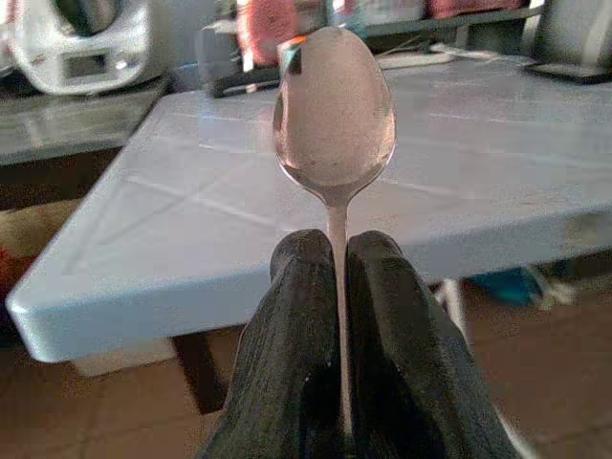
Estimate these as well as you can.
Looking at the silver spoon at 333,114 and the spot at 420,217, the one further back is the spot at 420,217.
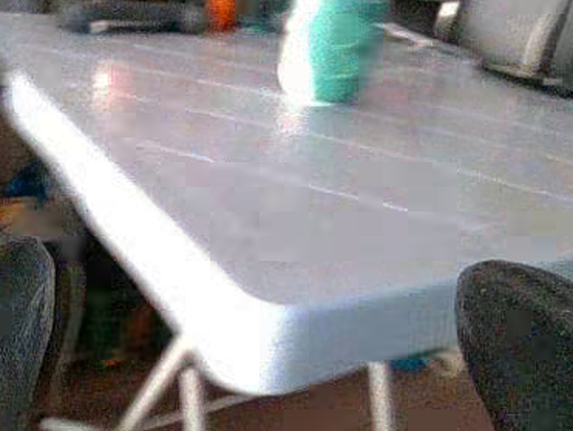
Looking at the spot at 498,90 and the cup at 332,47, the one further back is the spot at 498,90.
